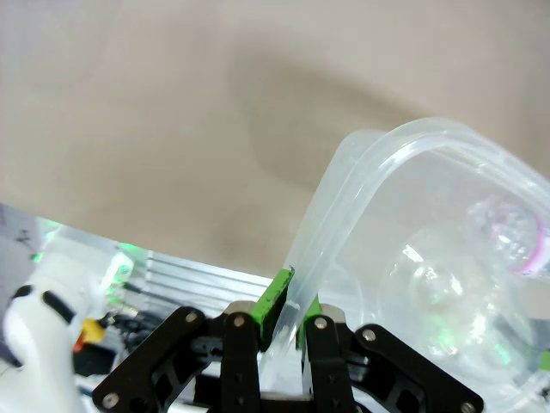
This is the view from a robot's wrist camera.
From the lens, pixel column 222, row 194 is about 31.1 cm away.
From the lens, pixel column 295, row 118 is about 29.2 cm away.
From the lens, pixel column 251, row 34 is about 25.2 cm away.
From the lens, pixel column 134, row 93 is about 25.4 cm away.
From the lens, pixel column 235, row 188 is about 31.1 cm away.
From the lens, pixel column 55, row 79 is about 23.0 cm away.
